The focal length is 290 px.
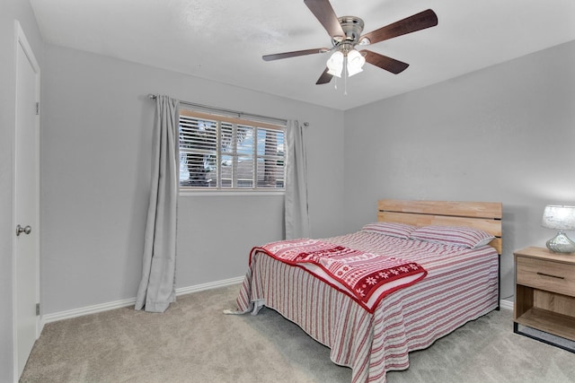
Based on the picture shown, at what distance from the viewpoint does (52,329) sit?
2459 millimetres

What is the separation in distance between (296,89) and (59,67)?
2.48 m

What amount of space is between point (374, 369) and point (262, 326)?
3.81 feet

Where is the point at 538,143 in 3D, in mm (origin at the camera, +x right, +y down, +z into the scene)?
(2407, -456, 2783)

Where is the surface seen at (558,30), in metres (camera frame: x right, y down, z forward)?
(2.23, -1.33, 2.39)

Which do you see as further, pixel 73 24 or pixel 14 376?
pixel 73 24

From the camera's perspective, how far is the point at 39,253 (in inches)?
97.3

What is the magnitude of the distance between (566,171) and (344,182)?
2.68 m

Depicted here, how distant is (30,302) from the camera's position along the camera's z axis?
2.14 metres

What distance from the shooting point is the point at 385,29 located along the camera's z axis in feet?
5.98

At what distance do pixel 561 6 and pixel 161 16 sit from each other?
2.92 meters

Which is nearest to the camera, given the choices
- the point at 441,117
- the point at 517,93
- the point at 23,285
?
the point at 23,285

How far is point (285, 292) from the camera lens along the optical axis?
7.89 ft

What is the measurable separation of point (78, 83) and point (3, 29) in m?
1.28

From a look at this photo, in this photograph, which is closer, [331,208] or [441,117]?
[441,117]

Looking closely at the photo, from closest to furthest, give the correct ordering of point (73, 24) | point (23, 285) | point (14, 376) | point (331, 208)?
point (14, 376) → point (23, 285) → point (73, 24) → point (331, 208)

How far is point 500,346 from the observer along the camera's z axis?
2.20 m

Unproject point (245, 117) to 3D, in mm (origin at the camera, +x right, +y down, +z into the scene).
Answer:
(-539, -951, 3748)

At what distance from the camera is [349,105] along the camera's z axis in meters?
4.50

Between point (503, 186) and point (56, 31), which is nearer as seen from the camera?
point (56, 31)

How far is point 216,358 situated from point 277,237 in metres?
2.09

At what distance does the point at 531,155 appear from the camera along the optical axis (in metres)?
2.83

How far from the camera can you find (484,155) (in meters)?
3.16
